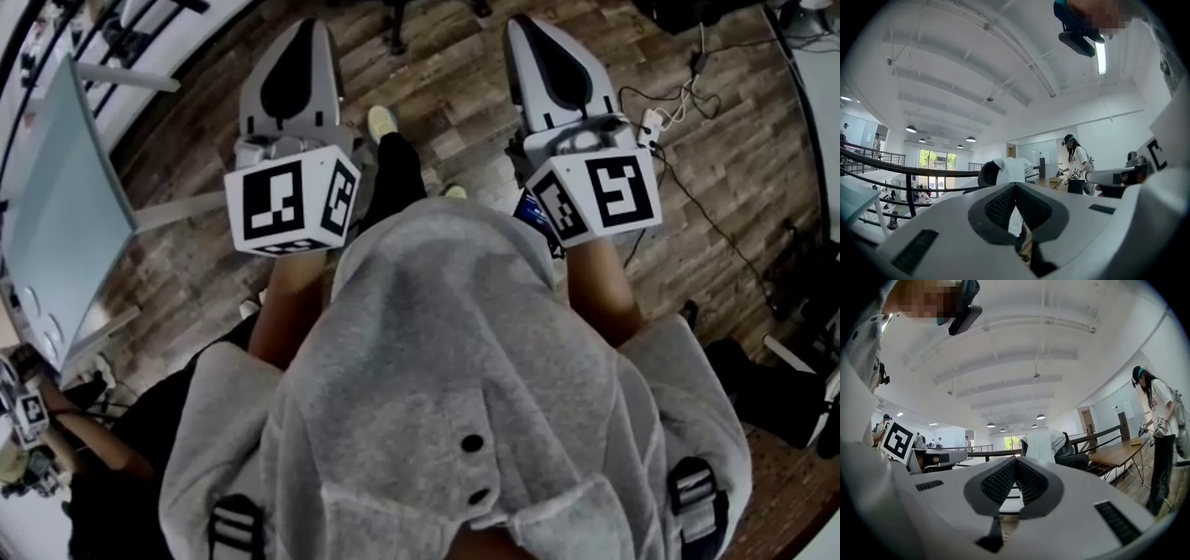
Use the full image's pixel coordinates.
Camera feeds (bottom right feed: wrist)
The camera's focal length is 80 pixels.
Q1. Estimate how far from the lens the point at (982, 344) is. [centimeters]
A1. 182.7

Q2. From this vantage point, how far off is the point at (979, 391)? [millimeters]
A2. 3893

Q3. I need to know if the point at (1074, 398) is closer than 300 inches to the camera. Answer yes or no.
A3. yes

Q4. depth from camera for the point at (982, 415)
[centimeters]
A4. 627.9

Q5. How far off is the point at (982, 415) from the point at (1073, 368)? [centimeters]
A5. 646.4

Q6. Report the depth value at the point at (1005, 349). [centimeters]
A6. 213.0

